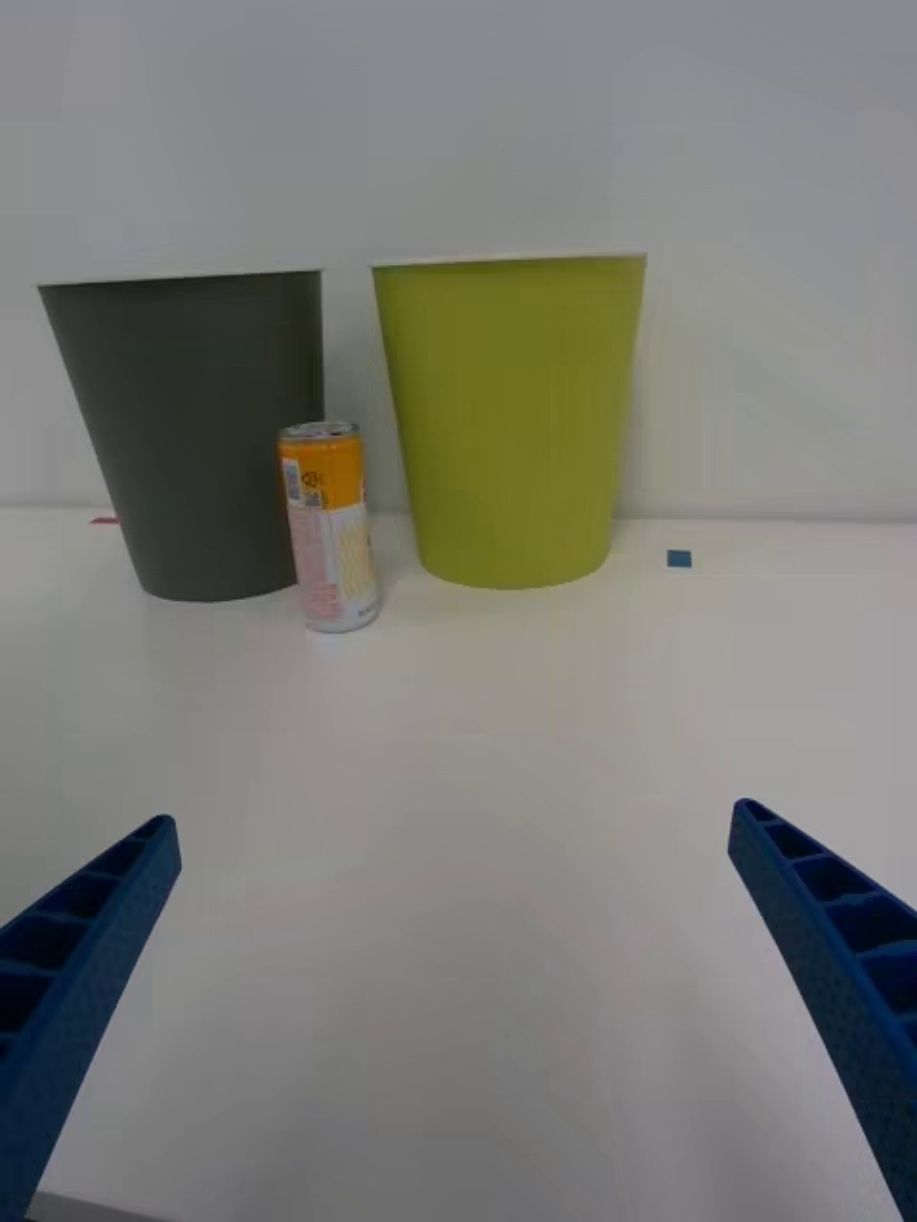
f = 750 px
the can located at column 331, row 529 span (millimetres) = 139
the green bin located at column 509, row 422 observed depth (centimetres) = 50.9
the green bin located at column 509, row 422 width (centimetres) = 17.0
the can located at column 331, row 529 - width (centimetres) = 4.9
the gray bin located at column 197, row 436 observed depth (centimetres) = 50.9
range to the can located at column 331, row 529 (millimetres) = 480
